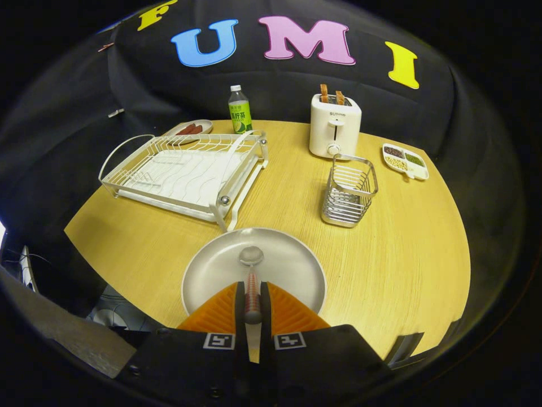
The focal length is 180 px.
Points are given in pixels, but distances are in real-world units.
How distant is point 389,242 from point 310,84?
2.200 ft

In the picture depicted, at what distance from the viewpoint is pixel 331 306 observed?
22.4 cm

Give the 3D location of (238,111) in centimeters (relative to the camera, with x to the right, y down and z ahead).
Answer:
(-8.7, -30.4, 46.6)

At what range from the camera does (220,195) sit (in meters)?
0.272

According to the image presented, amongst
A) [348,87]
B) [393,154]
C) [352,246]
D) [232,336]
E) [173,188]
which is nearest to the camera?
[232,336]

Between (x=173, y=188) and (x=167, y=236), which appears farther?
(x=173, y=188)

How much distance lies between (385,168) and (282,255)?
1.312 ft

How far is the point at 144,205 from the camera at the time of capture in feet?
1.244

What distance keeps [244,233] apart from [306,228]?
11.3 cm

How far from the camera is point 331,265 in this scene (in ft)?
0.886

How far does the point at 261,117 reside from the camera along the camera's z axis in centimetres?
72.7

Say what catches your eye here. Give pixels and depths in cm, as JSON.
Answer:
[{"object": "table", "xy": [397, 254], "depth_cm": 26.8}, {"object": "plate", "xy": [227, 266], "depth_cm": 26.0}, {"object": "empty dish rack", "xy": [182, 172], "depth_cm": 44.9}, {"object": "spoon", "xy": [251, 257], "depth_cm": 26.5}, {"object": "basket", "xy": [349, 191], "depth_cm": 24.8}]

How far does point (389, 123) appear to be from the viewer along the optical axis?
1.972 ft

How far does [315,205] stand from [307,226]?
5.8 centimetres

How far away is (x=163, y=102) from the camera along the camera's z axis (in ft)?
2.300

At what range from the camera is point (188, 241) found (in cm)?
30.9

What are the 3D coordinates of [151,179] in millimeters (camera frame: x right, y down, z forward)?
(-335, -82, 440)

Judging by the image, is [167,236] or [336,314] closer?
[336,314]
